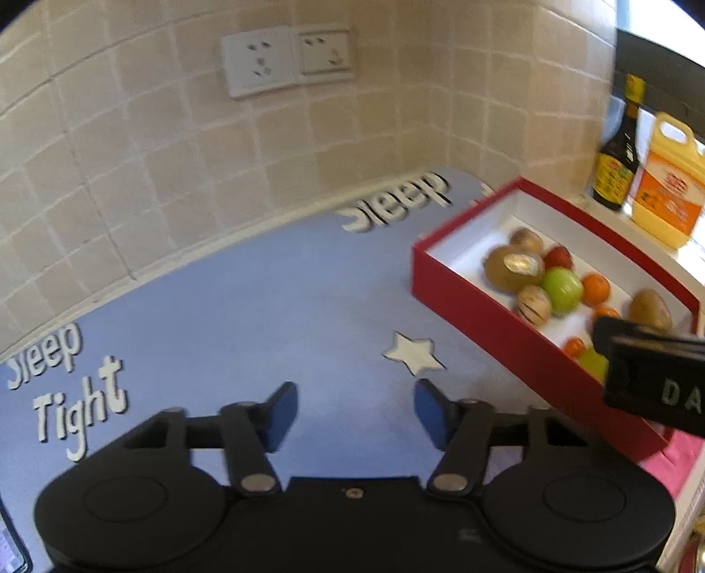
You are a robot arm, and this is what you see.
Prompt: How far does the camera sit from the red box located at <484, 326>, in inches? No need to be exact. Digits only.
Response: 11

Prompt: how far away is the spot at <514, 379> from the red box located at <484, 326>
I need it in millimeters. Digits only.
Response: 60

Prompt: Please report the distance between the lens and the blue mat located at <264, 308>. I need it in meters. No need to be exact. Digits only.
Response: 0.36

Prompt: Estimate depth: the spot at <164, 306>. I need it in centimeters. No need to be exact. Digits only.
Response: 36

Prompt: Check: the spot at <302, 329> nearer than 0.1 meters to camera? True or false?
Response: False

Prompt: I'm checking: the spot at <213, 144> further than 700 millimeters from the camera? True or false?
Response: False

